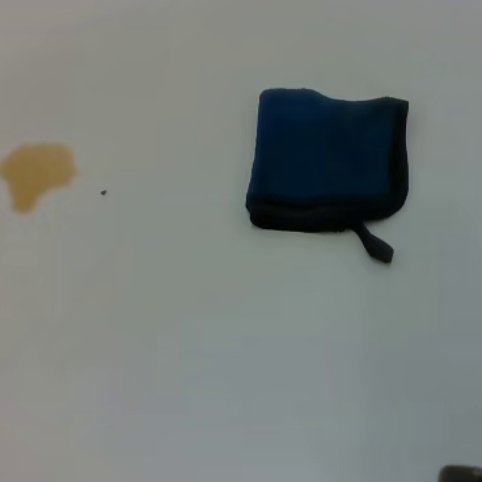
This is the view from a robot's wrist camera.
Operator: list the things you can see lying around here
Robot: folded blue cloth, brownish stain, tiny dark speck, dark object at corner
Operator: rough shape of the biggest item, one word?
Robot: square
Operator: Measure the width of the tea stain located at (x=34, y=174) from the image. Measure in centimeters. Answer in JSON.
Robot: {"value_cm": 5.2}
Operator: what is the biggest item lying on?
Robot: a plain whitish surface
